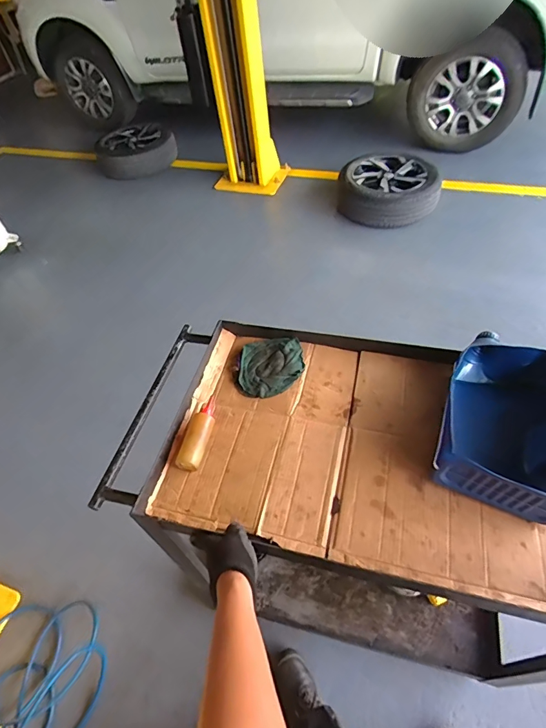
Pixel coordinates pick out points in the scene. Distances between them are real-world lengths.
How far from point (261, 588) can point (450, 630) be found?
558 mm

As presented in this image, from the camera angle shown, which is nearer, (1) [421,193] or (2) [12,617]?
(2) [12,617]

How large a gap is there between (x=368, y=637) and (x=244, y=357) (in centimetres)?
94.1

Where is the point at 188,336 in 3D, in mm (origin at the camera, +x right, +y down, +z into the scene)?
(-204, -66, 991)

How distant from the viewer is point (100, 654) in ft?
4.047

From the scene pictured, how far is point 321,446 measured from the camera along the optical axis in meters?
0.771

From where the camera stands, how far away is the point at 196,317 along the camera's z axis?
8.165ft

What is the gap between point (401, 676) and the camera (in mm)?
1197

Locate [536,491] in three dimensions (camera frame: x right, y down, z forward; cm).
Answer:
(37.0, 17.9, 57.9)

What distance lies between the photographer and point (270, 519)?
0.690 metres

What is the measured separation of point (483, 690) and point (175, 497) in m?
1.122

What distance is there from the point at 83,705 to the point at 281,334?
4.116ft

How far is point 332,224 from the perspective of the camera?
252.5 centimetres

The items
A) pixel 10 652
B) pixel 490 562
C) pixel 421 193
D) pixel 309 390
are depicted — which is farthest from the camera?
pixel 421 193

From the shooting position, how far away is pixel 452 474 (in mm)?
643

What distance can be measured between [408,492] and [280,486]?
0.217m

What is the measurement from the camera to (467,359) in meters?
0.813

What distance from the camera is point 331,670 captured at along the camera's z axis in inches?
46.47

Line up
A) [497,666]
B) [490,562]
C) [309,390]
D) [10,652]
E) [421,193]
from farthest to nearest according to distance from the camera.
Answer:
[421,193], [10,652], [497,666], [309,390], [490,562]

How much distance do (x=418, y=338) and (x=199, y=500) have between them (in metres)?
1.961

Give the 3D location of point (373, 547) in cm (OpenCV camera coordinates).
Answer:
(15.7, 28.8, 64.7)

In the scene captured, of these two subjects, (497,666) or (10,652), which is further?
(10,652)

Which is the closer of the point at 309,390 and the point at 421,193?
the point at 309,390
